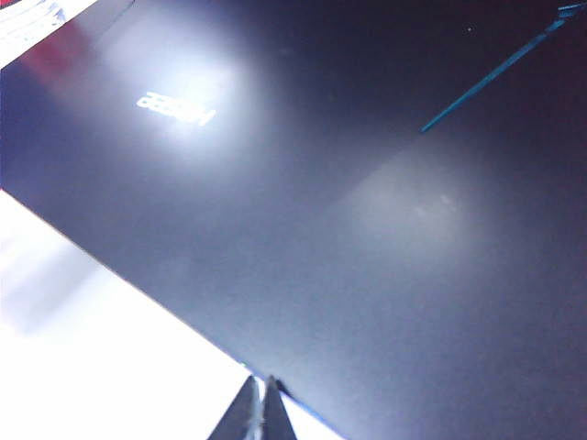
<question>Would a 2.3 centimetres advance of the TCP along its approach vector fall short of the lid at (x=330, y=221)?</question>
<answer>Yes</answer>
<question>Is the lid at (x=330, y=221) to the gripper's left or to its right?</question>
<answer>right</answer>
